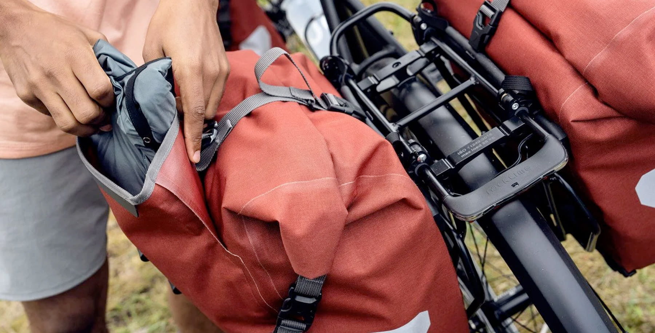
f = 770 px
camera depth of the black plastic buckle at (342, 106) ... 37 in
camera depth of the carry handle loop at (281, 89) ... 36 in
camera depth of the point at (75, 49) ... 33 in
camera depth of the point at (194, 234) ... 33 in
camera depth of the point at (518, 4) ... 36 in
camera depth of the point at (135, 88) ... 32 in
